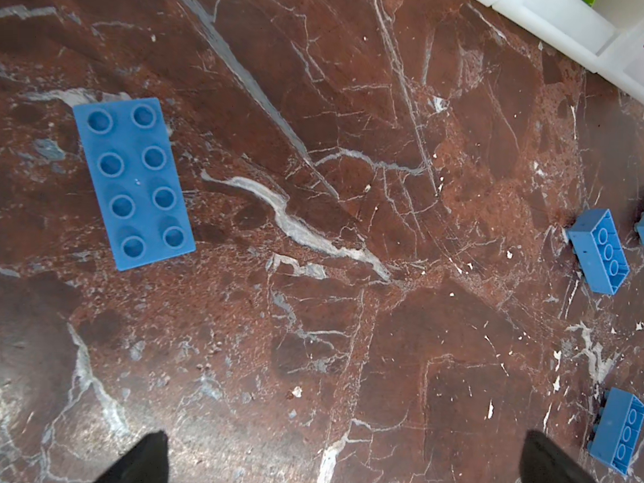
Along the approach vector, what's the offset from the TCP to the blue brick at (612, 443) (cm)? 16.6 centimetres.
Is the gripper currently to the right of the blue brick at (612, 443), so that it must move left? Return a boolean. False
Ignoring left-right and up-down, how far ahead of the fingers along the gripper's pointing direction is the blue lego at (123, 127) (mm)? 99 millimetres.
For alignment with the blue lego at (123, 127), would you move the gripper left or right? Left.
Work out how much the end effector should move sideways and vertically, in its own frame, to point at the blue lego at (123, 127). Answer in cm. 8.8 centimetres left, 5.4 centimetres up.
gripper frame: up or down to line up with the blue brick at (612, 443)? Down.
